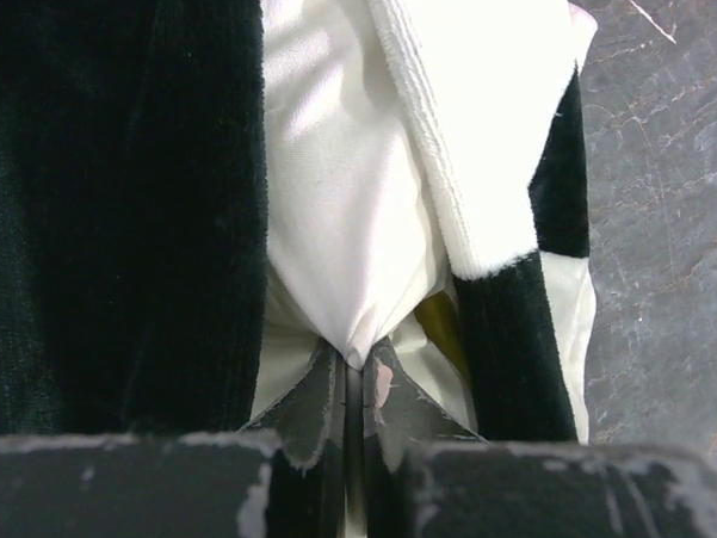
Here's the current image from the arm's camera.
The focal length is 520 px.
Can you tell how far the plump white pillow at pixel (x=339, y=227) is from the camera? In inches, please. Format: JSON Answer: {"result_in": 4.9}
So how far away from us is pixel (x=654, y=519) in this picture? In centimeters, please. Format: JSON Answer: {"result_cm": 3.0}
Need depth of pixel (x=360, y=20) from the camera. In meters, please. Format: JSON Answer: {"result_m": 0.125}
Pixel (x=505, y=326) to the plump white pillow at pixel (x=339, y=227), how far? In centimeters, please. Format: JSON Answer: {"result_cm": 5.3}
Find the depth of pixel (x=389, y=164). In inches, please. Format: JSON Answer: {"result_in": 4.9}
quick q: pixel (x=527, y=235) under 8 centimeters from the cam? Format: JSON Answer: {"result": false}
